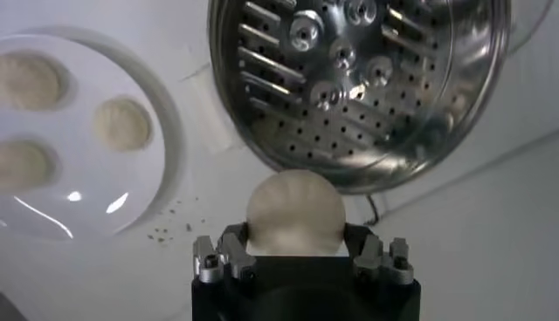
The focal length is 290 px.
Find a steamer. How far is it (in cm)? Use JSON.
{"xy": [357, 83], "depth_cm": 34.5}
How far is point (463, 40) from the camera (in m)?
0.31
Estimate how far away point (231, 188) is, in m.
0.52
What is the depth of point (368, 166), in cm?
33.6
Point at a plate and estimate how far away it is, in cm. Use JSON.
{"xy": [131, 174], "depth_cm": 48.2}
